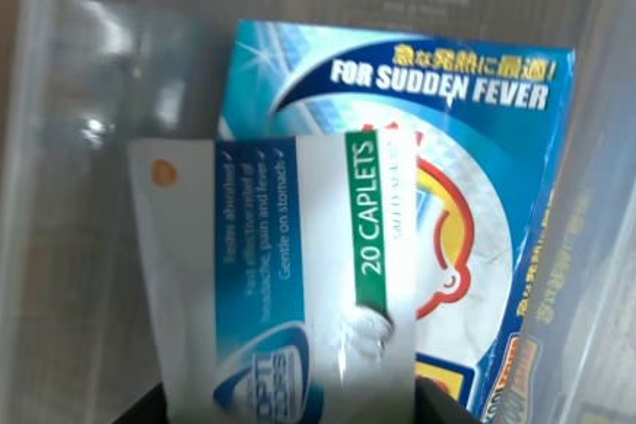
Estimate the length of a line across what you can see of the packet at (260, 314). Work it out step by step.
Physical size ≈ 4.3 cm
Edges: (152, 315), (413, 313)
Size in the image = √((413 - 152)² + (315 - 313)²) = 261 px
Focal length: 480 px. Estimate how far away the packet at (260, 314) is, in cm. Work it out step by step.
Depth = focal length · physical size / size in the image = 480 · 4.3 / 261 = 7.9 cm
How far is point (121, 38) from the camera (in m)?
0.204
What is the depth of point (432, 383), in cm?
8.1
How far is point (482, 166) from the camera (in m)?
0.134
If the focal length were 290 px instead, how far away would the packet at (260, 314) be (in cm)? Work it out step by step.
Depth = focal length · physical size / size in the image = 290 · 4.3 / 261 = 4.8 cm
